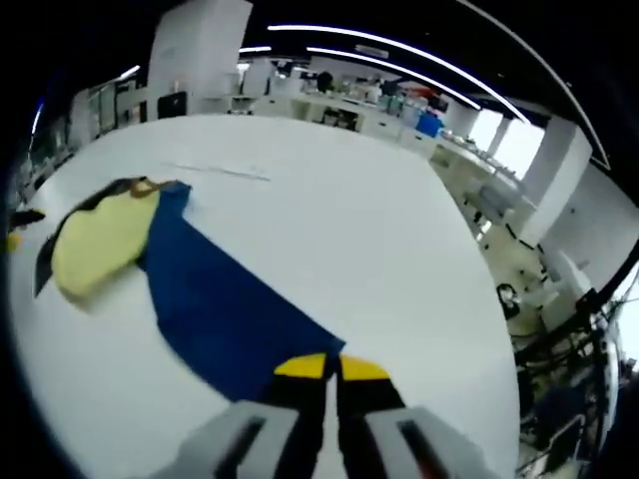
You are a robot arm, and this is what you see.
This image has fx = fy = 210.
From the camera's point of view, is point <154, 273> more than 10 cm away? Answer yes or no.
Yes
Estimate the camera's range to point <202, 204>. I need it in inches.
11.1 in
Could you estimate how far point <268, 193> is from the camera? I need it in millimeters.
333 mm
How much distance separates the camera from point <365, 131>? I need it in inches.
73.0 in
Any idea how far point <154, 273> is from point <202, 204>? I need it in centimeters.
14.5 cm
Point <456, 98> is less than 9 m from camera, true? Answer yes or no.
Yes
